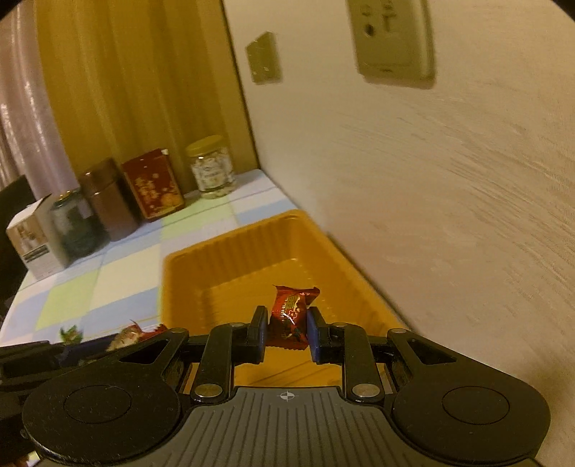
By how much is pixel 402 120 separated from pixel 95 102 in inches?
27.63

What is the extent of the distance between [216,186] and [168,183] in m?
0.120

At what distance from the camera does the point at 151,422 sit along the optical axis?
42mm

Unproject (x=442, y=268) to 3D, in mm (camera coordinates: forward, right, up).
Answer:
(201, 131, -17)

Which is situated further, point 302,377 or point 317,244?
point 317,244

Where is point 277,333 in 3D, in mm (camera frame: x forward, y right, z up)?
(134, -5, -43)

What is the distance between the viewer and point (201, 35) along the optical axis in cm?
49.1

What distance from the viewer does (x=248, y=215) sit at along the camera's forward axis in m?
0.545

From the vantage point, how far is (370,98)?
204 mm

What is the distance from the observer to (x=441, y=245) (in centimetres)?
19.2

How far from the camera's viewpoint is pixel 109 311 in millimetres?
392

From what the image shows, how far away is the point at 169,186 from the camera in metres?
0.592

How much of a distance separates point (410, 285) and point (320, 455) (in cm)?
24.8

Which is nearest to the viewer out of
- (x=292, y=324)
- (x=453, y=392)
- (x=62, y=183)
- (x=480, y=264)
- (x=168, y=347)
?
(x=453, y=392)

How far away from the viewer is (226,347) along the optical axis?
78 mm

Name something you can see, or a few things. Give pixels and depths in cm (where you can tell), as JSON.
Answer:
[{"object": "tin", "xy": [107, 200], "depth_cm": 54.0}, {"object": "white carton", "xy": [34, 240]}, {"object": "dark red candy", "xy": [293, 312], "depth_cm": 13.7}, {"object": "tray", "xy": [187, 272], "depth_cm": 36.9}, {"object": "dark jar", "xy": [75, 230], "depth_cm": 52.7}]

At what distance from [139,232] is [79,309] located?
9.94 inches

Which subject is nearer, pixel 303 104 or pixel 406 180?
pixel 406 180
